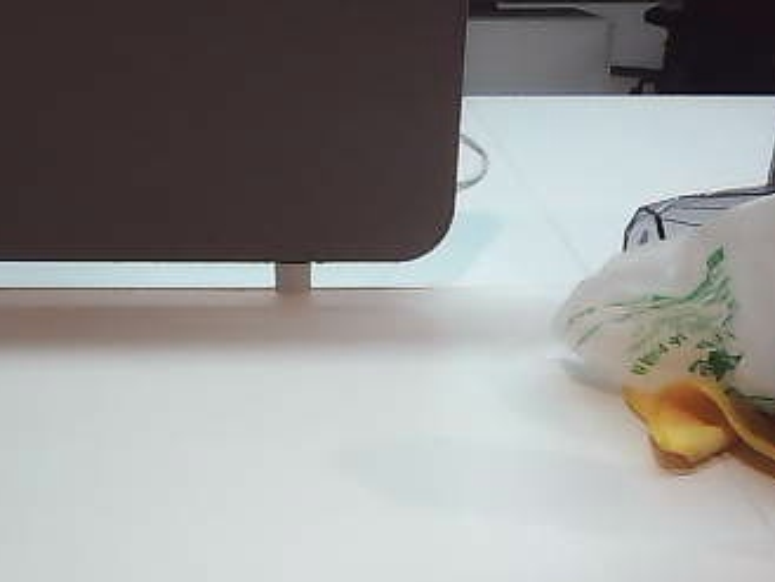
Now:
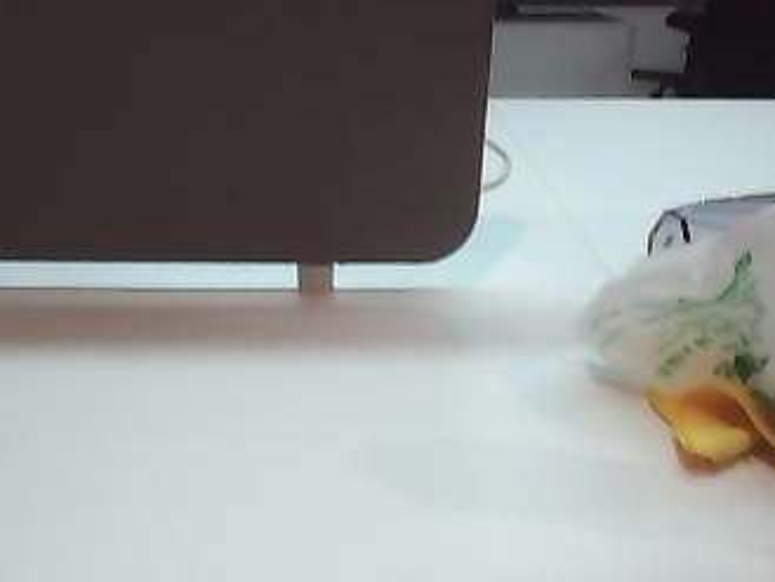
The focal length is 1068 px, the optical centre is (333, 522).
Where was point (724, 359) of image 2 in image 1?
[698, 356]
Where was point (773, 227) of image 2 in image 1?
[745, 223]
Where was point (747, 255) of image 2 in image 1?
[720, 252]
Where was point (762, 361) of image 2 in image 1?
[735, 358]
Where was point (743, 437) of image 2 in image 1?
[718, 434]
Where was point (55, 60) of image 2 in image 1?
[28, 60]
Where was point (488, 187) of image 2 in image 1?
[465, 184]
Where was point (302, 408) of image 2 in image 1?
[280, 409]
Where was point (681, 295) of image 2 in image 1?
[656, 293]
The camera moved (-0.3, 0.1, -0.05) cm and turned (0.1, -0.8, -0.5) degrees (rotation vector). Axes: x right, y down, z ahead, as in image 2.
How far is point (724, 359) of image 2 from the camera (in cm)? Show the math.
Match in image 1: (698, 356)
Lens distortion: small
Without the rotation = (698, 356) rotated by (-0.1, 0.8, 0.5) degrees = (716, 360)
Shift in x = 716 - 724 = -8 px, too small to triangulate
Depth ≈ 50.8 cm
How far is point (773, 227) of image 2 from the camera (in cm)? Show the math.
Match in image 1: (745, 223)
Lens distortion: small
Without the rotation = (745, 223) rotated by (-0.1, 0.8, 0.5) degrees = (765, 227)
Shift in x = 765 - 773 = -8 px, too small to triangulate
Depth ≈ 47.1 cm
